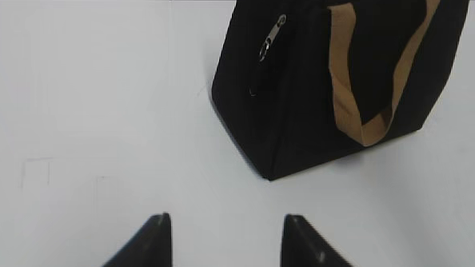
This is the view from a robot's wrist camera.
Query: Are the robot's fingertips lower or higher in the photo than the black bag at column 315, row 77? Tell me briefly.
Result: In the photo, the robot's fingertips appear lower than the black bag at column 315, row 77.
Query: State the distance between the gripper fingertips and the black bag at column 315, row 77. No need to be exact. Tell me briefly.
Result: Distance is 247 millimetres.
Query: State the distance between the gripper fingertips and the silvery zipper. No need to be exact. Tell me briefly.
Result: Distance is 260 millimetres.
